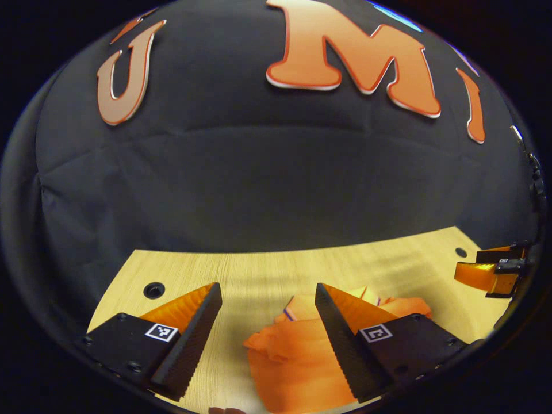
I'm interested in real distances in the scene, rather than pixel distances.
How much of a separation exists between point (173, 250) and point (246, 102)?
46.3cm

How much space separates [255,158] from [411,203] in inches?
15.28

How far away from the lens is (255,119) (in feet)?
0.905

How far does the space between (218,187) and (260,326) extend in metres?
0.306

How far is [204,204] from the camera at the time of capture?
373 millimetres

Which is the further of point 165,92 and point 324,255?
point 324,255

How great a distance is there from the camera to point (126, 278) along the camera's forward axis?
1.026 feet

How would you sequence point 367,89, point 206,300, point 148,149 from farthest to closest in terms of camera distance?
point 148,149, point 367,89, point 206,300

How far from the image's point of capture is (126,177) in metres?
0.332

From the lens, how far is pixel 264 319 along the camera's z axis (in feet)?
0.863

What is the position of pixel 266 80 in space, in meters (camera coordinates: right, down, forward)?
(-0.013, -0.236, 0.234)

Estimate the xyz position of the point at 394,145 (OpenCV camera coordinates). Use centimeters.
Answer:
(23.5, -13.8, 29.1)

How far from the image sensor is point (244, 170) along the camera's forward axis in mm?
330

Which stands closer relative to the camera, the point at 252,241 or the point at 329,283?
the point at 329,283

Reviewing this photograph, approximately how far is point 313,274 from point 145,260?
17.14 inches

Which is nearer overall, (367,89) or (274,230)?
(367,89)

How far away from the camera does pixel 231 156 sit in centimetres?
31.4

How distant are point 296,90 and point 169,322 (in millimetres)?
352

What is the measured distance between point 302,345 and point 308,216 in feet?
0.936

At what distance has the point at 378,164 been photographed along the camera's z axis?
0.317 metres

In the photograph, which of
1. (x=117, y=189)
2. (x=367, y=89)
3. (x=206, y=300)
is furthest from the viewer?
(x=117, y=189)

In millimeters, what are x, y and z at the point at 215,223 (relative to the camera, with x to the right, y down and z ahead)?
(-137, 44, 402)

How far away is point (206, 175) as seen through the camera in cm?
33.6
